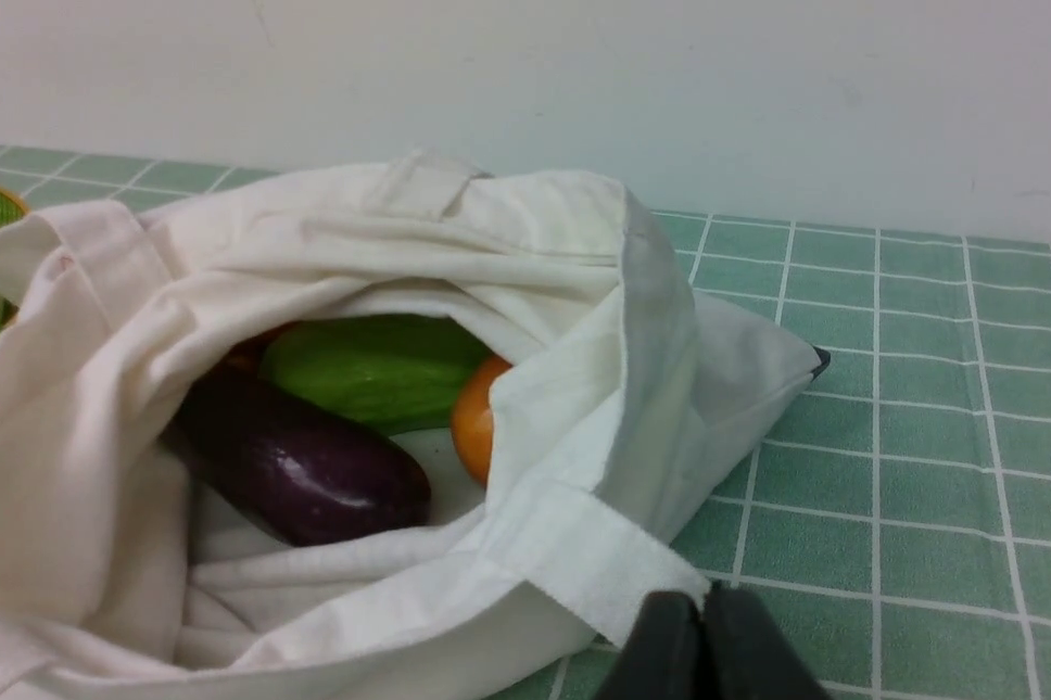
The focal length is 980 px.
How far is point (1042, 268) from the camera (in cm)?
51.6
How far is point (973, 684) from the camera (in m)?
0.304
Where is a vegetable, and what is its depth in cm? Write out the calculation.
Location: (307, 470)
Edges: (174, 415), (416, 526)
Apparent size = √((416 − 174)² + (526 − 415)²) = 266 px
Real size ≈ 8.5 cm
Distance = focal length × real size ÷ apparent size = 980 × 8.5 ÷ 266 = 31.3 cm
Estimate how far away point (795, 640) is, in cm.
31.6
